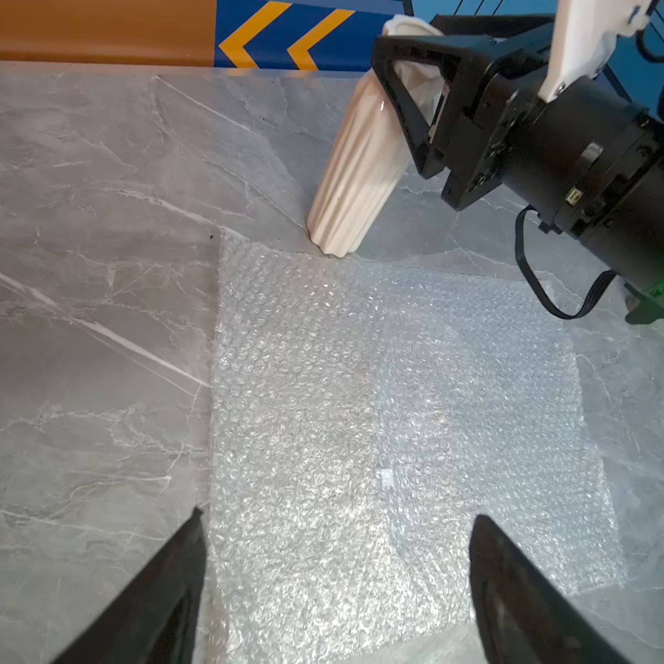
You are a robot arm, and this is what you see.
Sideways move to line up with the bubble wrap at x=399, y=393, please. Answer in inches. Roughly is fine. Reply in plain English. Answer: The left/right gap between the gripper fingers and the bubble wrap measures 2in to the right.
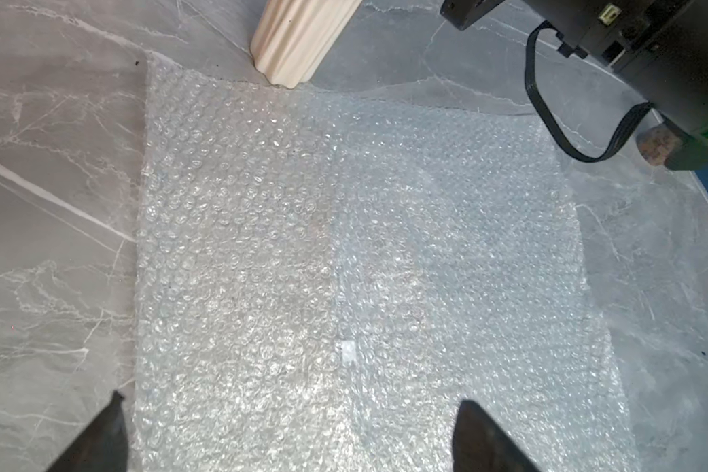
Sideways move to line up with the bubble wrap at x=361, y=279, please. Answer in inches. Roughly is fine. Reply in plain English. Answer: The left/right gap between the gripper fingers and the bubble wrap measures 2in to the right.
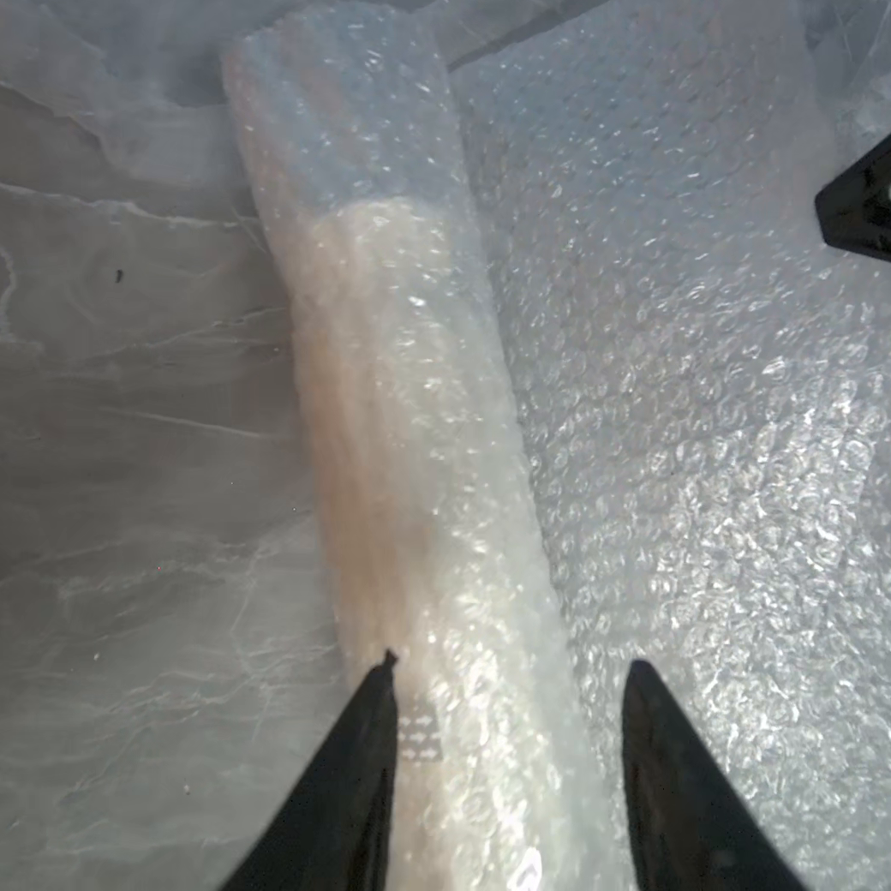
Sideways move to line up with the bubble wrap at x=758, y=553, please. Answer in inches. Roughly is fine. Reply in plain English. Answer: The left/right gap between the gripper fingers and the bubble wrap at x=758, y=553 measures 4in to the right.
